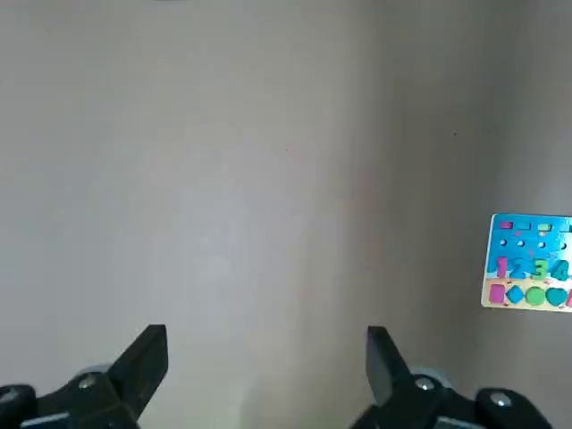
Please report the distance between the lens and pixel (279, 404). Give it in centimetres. 68.8 cm
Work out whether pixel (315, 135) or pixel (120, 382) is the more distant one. pixel (315, 135)
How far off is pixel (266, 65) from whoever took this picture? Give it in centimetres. 60.4 cm
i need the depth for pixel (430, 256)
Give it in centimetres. 63.8 cm
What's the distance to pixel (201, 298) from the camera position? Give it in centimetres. 66.3 cm
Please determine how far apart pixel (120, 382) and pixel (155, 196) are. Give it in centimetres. 57.3 cm
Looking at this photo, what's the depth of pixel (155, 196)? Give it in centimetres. 64.1 cm
